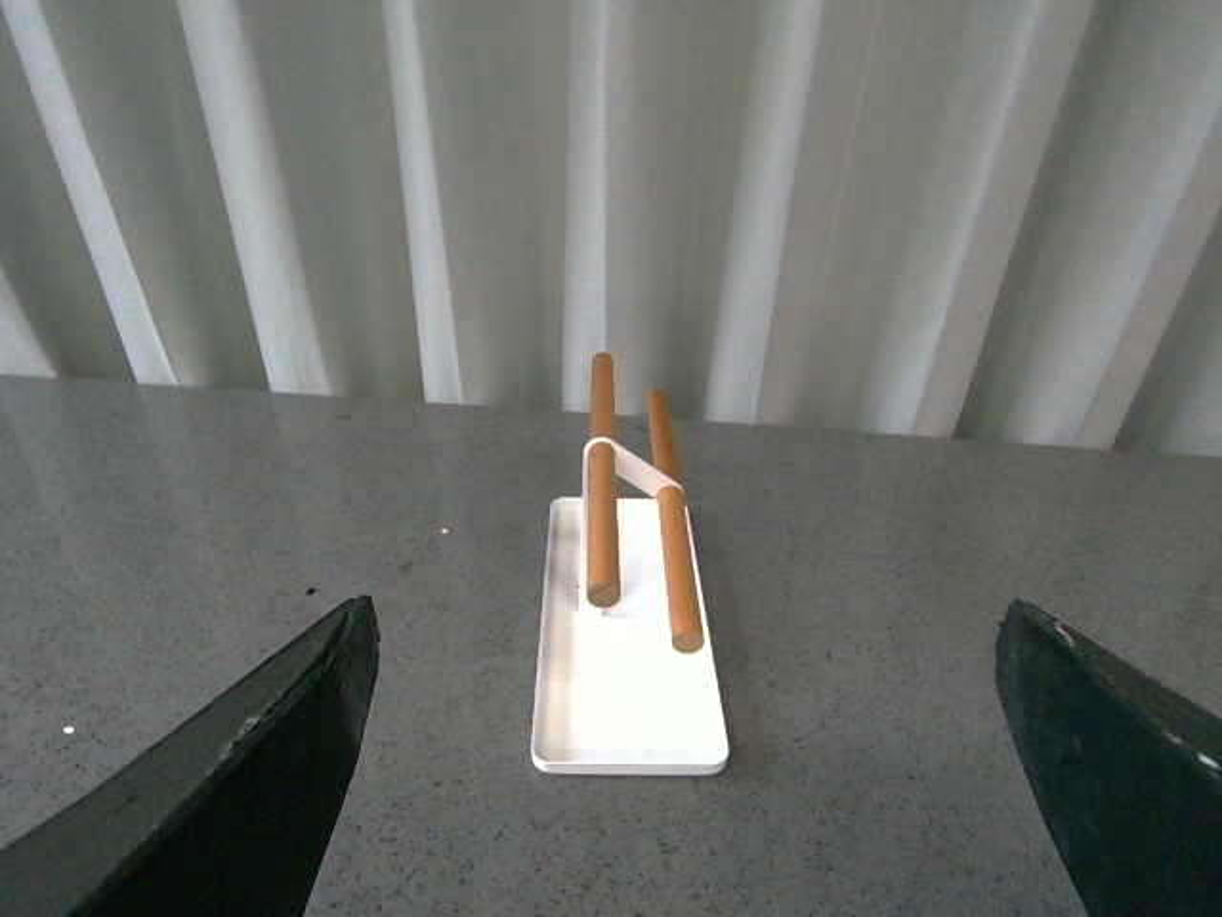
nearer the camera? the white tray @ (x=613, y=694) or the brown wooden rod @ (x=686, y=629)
Between the white tray @ (x=613, y=694) and the brown wooden rod @ (x=686, y=629), the one that comes first in depth is the brown wooden rod.

